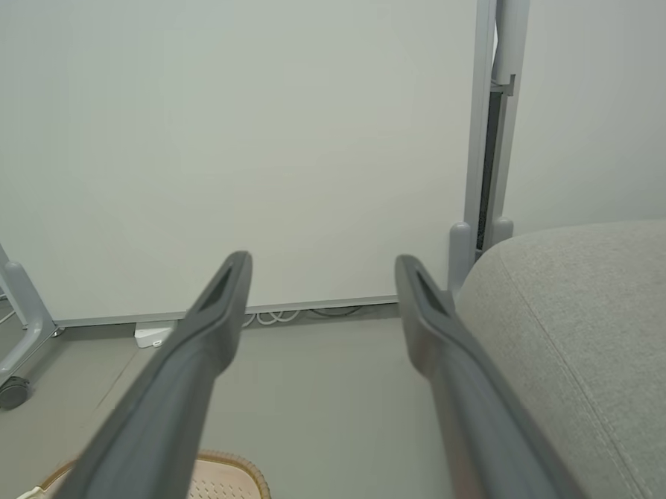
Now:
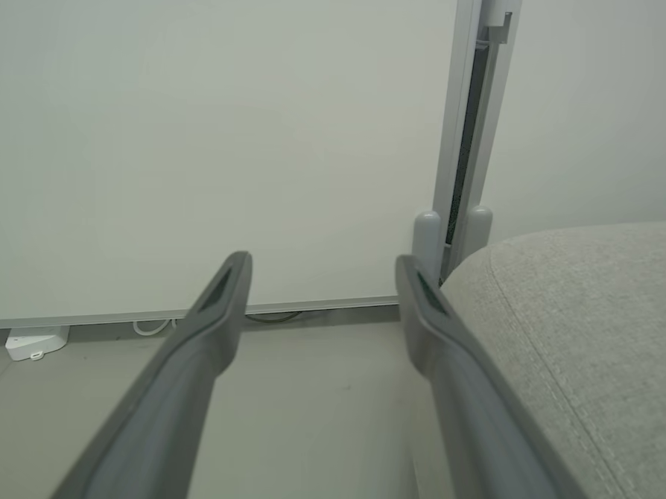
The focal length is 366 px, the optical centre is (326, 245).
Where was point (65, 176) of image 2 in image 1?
[192, 205]
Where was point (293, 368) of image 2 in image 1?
[356, 350]
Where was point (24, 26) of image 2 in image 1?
[174, 106]
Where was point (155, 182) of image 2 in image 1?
[255, 207]
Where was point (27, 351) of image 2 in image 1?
[151, 340]
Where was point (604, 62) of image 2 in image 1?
[593, 101]
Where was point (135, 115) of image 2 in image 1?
[244, 161]
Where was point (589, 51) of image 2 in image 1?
[580, 94]
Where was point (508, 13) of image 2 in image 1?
[512, 74]
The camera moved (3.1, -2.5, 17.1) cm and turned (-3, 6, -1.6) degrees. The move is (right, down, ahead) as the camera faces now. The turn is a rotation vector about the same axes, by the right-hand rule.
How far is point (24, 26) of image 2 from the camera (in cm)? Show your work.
In image 1: (174, 106)
Lens distortion: too large to triangulate
Depth ≈ 39.4 cm
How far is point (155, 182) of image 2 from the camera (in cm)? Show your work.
In image 1: (255, 207)
Lens distortion: small
With the camera's turn undone = (255, 207) rotated by (3, -6, 1.6) degrees = (215, 184)
Disparity in x = 215 - 155 = 60 px
Pixels from centre = 215 - 326 = -111 px
Depth = (focal length × move right - pixels from centre × move ahead) / disparity = (366 × 3.1 - (-111) × 17.1) / 60 = (1134.6 - (-1898.1)) / 60 = 3032.7 / 60 = 50.5 cm
